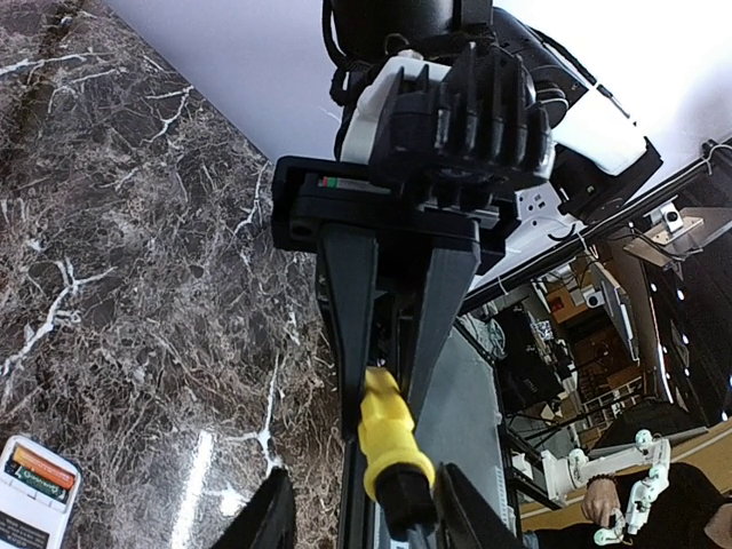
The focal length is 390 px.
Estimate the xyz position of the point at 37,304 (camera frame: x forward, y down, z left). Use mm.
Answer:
(225, 21, 238)

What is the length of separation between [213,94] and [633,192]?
0.617 m

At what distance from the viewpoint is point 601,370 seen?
393.8 cm

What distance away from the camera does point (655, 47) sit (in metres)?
0.469

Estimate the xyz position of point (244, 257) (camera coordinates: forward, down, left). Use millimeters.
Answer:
(448, -21, 132)

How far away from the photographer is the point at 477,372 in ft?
2.963

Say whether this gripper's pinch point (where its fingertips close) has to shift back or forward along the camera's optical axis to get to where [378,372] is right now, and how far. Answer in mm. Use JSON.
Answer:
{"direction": "forward", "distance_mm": 66}

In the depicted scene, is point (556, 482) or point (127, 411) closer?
point (127, 411)

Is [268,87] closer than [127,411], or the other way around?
[127,411]

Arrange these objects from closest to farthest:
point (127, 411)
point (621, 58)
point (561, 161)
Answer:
point (127, 411)
point (561, 161)
point (621, 58)

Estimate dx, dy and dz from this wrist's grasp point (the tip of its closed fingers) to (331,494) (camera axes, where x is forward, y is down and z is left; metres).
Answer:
(0.275, 0.174, 0.029)

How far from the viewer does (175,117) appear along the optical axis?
0.457m

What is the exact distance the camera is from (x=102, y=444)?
221 millimetres

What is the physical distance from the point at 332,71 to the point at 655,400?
2.875 m

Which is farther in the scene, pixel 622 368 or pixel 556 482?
pixel 622 368

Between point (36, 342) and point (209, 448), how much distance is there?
0.540 ft

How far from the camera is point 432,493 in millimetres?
85

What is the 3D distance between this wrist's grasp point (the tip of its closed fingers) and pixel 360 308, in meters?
0.062

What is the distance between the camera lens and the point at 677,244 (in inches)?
24.46

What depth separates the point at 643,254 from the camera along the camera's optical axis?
662 mm

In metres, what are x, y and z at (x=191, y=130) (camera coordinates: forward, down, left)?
(0.474, -0.196, 0.223)

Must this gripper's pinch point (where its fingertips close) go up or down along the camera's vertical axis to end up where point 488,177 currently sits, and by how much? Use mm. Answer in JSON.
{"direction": "up", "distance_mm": 75}

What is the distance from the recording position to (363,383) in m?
0.138

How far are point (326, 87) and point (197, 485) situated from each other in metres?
0.561

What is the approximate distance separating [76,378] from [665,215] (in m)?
0.984

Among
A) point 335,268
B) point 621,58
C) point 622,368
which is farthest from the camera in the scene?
point 622,368

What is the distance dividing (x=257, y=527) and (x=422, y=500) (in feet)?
0.125
